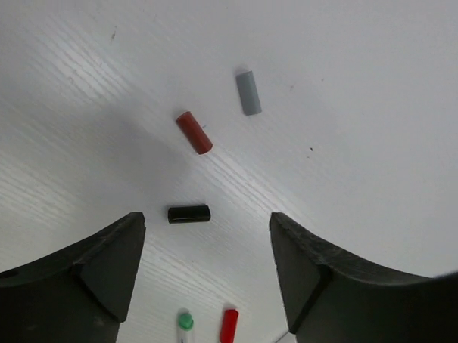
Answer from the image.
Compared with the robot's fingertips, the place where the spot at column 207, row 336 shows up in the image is lower.
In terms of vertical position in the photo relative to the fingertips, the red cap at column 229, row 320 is further down.
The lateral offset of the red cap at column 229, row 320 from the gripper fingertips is 0.016 m right.
